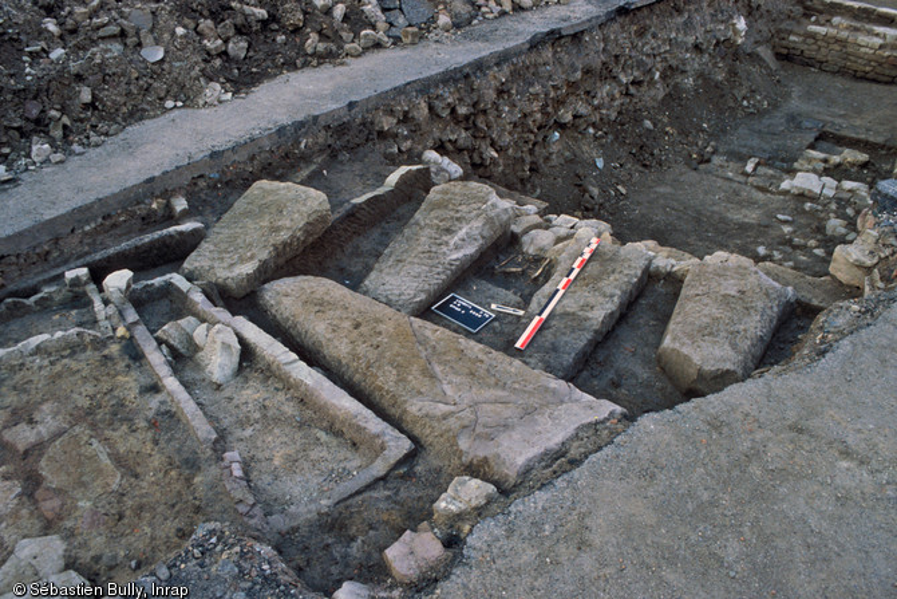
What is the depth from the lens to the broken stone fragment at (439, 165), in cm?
550.8
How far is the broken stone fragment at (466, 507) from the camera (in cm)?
252.7
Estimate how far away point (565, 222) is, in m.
5.145
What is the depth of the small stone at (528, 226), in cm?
482.0
